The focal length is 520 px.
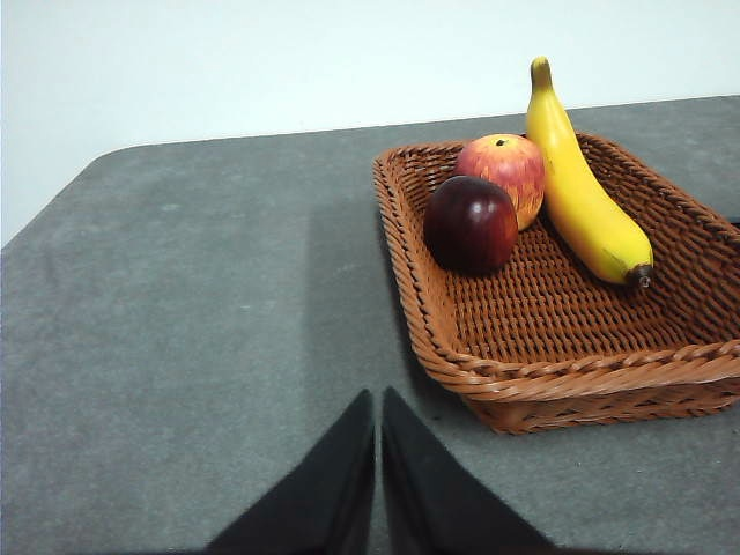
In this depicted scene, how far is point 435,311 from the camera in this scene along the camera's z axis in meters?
0.25

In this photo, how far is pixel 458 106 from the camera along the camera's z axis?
69.4 centimetres

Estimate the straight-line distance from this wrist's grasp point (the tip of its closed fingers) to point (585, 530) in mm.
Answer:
147

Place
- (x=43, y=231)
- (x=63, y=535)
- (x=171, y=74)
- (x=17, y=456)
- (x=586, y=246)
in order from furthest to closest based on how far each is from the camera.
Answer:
(x=171, y=74) → (x=43, y=231) → (x=586, y=246) → (x=17, y=456) → (x=63, y=535)

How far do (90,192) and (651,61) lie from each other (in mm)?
702

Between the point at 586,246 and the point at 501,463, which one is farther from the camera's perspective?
the point at 586,246

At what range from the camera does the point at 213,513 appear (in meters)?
0.23

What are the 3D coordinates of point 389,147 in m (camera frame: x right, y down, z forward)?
(0.013, -0.158, 0.632)

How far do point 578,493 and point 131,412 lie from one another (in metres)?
0.23

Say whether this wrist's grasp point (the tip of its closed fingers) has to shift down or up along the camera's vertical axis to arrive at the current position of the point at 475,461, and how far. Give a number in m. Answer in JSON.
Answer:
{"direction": "down", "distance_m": 0.057}

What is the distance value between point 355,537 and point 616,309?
27.8cm

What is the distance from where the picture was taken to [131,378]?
30.9cm

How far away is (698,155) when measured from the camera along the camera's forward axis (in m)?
0.55

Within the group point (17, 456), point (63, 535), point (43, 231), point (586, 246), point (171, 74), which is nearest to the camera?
point (63, 535)

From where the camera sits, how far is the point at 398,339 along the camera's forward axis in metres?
0.33

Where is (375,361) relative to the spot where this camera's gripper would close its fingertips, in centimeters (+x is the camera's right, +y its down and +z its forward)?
(-0.3, 2.0, 18.8)

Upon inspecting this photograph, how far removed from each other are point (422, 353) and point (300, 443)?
86mm

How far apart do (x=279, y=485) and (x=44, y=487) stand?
229mm

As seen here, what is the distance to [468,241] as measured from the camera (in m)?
0.34

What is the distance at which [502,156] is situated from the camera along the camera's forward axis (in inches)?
14.75

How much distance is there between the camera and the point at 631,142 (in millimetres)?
597

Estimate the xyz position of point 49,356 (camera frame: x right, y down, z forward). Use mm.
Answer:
(-205, 49, 329)

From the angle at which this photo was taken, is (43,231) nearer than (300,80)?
Yes

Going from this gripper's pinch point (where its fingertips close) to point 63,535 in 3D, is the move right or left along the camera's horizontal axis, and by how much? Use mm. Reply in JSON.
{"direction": "left", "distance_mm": 137}

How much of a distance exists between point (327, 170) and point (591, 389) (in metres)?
0.43

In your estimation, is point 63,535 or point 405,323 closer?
point 63,535

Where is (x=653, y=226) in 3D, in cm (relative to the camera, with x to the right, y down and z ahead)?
(18.0, -3.4, 34.6)
